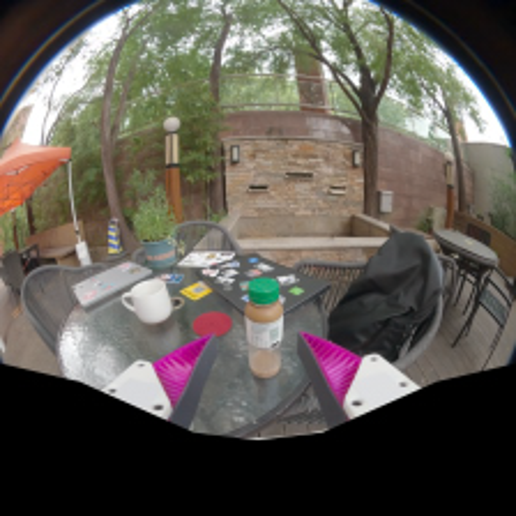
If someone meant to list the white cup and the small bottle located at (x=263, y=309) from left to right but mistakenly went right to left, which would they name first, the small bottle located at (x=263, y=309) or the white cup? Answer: the small bottle
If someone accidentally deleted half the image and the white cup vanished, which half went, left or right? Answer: left
